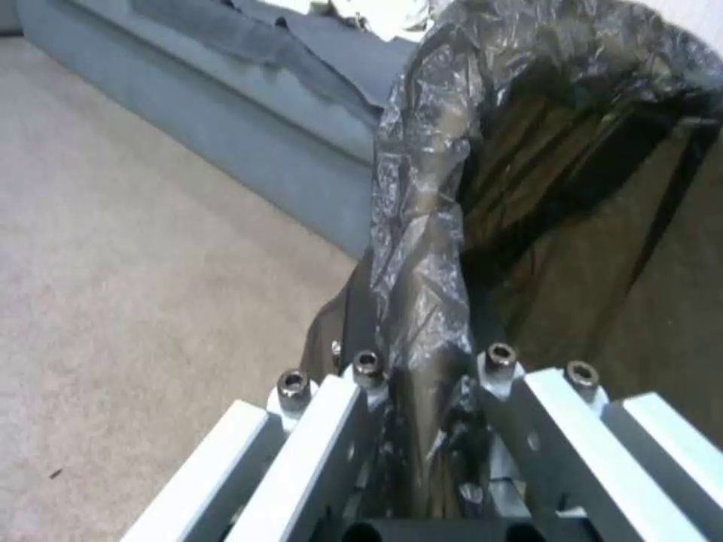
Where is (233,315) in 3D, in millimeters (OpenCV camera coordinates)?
(-215, 50, 618)

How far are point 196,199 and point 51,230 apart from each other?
25.7 cm

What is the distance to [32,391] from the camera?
1.505ft

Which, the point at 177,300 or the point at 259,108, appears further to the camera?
the point at 259,108

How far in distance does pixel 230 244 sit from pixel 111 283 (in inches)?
8.13

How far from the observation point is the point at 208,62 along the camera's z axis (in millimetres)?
783

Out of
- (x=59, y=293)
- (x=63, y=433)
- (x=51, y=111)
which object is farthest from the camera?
(x=51, y=111)

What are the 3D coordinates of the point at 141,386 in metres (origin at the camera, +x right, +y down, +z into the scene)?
(-0.300, 0.113, 0.499)

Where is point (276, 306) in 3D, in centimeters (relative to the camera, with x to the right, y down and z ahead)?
(-14.9, 4.0, 65.2)

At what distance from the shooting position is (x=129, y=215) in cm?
72.9

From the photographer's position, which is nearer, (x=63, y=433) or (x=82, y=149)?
(x=63, y=433)

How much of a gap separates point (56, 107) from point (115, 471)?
2.999ft

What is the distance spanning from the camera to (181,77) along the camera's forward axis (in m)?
0.87

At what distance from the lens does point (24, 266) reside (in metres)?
0.59

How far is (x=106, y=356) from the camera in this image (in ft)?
1.69

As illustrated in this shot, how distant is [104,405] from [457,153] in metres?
0.53

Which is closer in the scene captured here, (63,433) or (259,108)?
(63,433)

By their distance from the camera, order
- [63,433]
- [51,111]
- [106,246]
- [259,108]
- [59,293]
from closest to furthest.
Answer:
[63,433], [59,293], [106,246], [259,108], [51,111]

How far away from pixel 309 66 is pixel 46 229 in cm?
51.8

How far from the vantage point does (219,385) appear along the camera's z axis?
528 millimetres

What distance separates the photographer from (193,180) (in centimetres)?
85.9

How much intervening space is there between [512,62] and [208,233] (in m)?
0.71

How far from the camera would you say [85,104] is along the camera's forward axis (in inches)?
39.67
